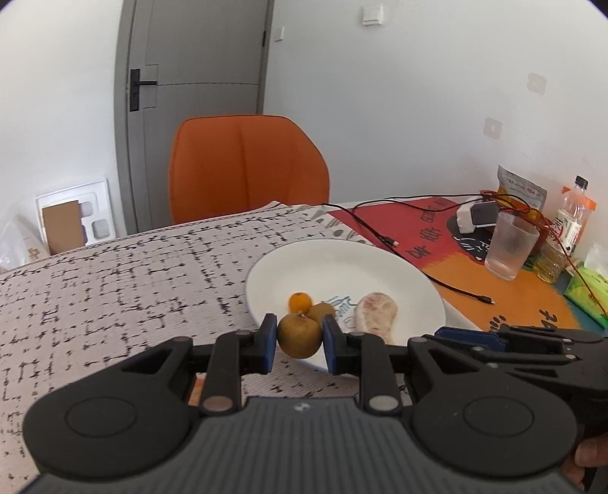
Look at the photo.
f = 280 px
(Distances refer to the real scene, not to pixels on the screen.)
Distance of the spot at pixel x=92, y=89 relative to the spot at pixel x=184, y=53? around 21.0 inches
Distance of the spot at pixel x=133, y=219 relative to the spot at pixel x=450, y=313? around 65.0 inches
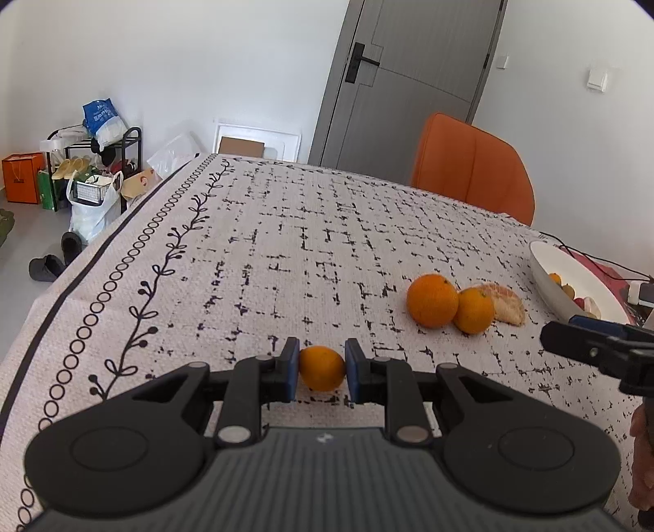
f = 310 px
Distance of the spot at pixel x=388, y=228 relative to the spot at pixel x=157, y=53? around 67.3 inches
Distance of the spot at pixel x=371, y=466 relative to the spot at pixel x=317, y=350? around 3.6 inches
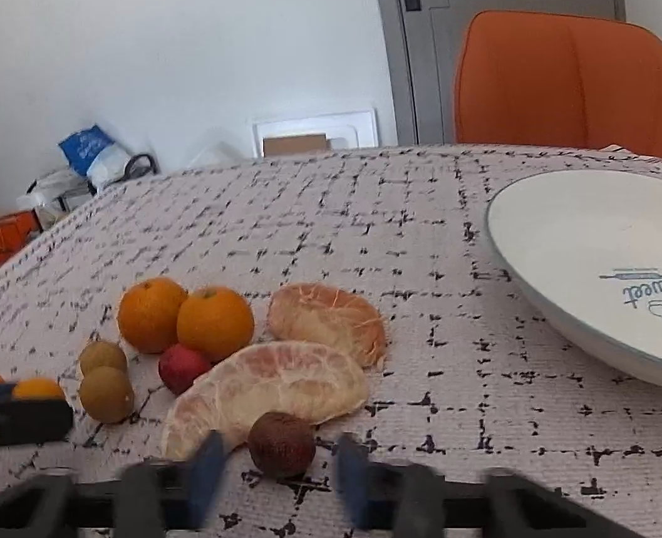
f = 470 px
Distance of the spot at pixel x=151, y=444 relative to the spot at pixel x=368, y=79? around 63.8 inches
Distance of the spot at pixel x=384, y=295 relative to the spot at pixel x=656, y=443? around 6.3 inches
